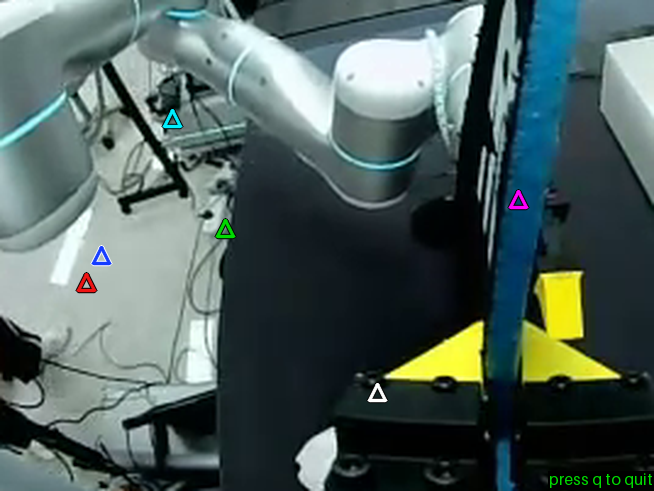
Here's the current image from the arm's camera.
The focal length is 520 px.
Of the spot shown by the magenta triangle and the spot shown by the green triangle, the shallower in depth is the spot shown by the magenta triangle.
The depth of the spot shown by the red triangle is 2.09 m.
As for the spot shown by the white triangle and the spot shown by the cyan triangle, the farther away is the spot shown by the cyan triangle.
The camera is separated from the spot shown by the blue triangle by 2.16 m.
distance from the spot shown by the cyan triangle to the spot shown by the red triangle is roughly 0.80 m
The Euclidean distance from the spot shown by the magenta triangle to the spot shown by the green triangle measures 1.95 m.
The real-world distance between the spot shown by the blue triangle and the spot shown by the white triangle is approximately 2.31 m.
